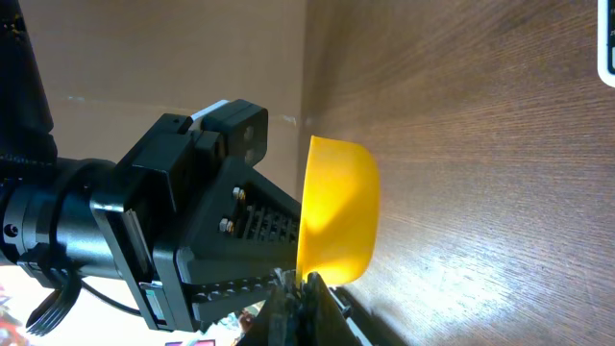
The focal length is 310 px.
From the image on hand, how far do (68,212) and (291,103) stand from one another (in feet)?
2.523

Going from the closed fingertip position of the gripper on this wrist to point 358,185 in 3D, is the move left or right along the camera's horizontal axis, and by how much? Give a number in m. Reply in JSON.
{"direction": "right", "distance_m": 0.020}

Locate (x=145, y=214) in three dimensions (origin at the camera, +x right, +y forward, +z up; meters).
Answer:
(-0.060, 0.116, -0.016)

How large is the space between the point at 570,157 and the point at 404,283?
0.218 m

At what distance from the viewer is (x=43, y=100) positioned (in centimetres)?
14.3

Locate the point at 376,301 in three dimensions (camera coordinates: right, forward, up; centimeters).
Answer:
(9.5, 41.3, -17.1)

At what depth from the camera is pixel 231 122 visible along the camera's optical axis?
171 mm

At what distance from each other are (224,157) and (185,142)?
0.027 m

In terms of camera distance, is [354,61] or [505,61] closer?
[505,61]

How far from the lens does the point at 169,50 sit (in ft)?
2.608

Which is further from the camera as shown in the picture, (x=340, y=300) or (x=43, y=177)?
(x=340, y=300)

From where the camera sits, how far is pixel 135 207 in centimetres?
11.0

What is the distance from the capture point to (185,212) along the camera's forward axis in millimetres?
131

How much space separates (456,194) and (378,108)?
7.48 inches

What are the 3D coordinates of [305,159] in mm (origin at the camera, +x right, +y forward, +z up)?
(1, 799, 34)

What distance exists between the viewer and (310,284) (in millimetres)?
82

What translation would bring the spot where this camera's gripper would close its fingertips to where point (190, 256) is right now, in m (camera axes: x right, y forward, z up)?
(-0.043, 0.023, 0.003)

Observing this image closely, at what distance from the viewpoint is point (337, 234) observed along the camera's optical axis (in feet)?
0.359

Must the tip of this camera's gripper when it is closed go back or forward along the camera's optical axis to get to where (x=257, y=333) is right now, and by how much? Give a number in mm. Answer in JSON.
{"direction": "back", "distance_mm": 36}

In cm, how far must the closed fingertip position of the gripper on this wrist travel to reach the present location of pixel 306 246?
1.5

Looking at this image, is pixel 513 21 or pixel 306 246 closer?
pixel 306 246

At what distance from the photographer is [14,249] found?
0.450 ft

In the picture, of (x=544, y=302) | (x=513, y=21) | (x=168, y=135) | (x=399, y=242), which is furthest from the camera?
(x=399, y=242)

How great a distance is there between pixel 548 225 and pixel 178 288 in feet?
0.732

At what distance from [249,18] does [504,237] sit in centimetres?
81.6

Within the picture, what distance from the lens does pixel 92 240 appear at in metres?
0.132

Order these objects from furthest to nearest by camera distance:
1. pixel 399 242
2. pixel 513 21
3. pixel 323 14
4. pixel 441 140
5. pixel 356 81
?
1. pixel 323 14
2. pixel 356 81
3. pixel 399 242
4. pixel 441 140
5. pixel 513 21
